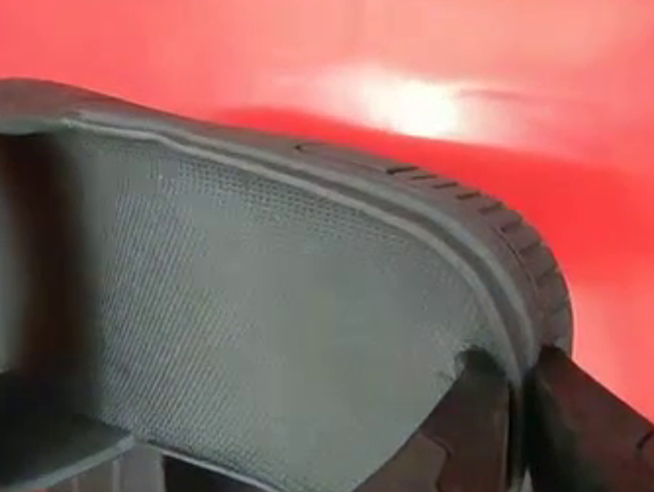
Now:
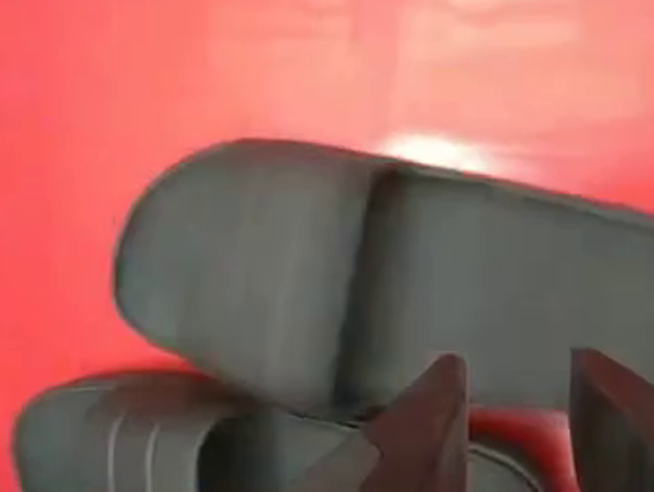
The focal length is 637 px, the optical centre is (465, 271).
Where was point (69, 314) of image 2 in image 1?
hidden
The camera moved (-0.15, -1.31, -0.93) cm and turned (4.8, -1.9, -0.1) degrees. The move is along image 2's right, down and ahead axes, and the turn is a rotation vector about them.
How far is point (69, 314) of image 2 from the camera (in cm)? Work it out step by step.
Match in image 1: hidden, so can't triangulate
Estimated depth ≈ 30.0 cm
